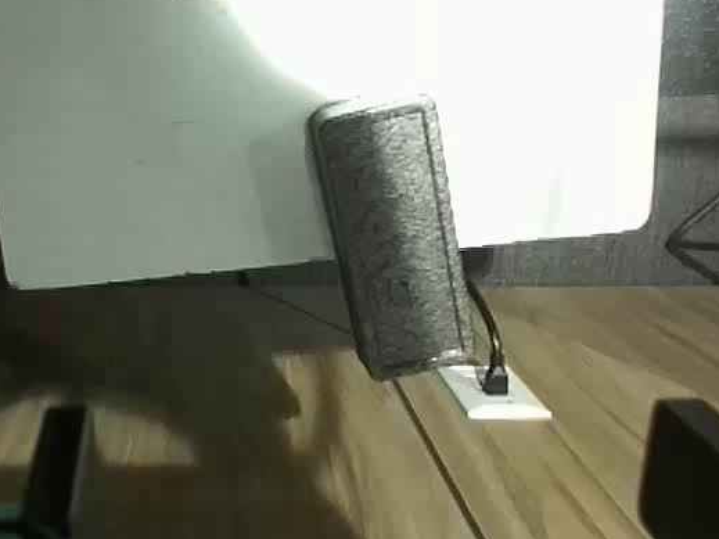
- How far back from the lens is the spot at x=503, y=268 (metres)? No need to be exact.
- That's 1.58 metres.
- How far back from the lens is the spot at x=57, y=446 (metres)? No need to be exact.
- That's 0.13 metres.
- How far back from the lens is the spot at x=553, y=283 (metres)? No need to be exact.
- That's 1.60 metres.
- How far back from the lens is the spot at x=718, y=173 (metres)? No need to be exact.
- That's 1.59 metres.
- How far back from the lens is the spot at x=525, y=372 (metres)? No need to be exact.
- That's 1.22 metres.
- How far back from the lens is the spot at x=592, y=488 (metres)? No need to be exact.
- That's 0.94 metres.
